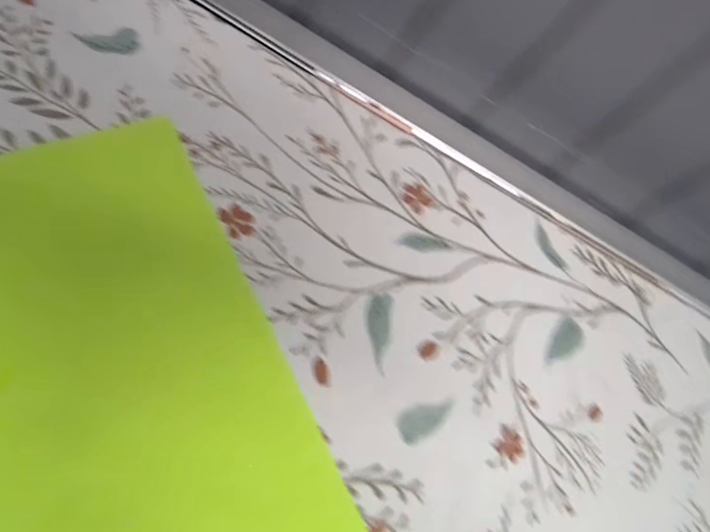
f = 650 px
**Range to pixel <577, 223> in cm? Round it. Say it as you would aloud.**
thirty-eight centimetres

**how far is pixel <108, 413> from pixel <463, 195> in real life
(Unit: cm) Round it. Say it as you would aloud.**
twenty centimetres

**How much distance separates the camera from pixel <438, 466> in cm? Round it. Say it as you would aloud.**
twenty-six centimetres

